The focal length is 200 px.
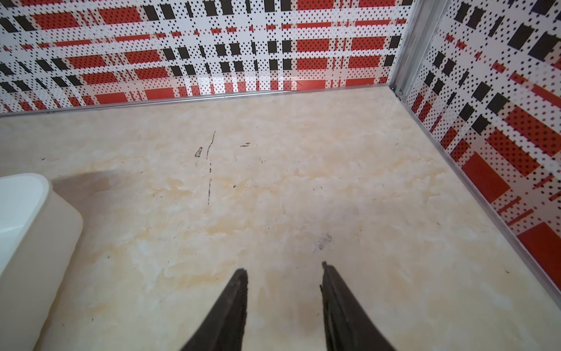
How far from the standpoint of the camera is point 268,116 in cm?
38.5

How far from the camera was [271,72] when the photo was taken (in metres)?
0.45

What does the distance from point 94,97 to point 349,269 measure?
1.998 ft

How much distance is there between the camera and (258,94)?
0.46 meters

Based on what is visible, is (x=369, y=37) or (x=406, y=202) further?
(x=369, y=37)

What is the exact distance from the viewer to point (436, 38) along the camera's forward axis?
1.162ft

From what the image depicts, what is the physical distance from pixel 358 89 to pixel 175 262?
1.424ft

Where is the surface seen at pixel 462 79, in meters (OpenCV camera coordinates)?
(0.289, -0.139, 0.316)

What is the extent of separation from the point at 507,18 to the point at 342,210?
1.027ft

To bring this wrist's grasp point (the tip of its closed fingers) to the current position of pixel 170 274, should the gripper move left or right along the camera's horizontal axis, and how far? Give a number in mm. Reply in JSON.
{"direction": "left", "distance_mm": 121}

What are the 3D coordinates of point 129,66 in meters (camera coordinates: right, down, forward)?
(-0.323, -0.206, 0.414)

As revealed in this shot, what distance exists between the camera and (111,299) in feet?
0.67

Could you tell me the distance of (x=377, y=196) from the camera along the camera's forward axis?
254 millimetres

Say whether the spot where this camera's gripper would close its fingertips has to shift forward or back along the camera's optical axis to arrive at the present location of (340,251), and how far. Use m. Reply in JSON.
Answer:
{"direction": "forward", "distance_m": 0.121}

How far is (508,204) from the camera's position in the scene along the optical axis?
264mm

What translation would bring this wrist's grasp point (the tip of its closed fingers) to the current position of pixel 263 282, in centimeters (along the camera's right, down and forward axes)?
(-1.8, 5.7, 10.8)

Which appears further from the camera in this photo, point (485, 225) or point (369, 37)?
point (369, 37)

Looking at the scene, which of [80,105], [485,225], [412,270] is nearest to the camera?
[412,270]

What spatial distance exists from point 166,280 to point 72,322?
9.0cm

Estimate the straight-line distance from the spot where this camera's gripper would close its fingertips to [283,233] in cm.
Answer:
14.1

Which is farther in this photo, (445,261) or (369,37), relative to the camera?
(369,37)

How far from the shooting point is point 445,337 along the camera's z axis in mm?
165

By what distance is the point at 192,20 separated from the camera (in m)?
0.37

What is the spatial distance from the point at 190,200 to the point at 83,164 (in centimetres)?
23.5

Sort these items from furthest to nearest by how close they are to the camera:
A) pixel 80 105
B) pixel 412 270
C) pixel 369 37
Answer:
pixel 80 105 > pixel 369 37 > pixel 412 270

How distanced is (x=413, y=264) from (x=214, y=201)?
0.794 feet

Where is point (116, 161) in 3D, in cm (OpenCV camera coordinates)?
(-28.8, -1.5, 34.1)
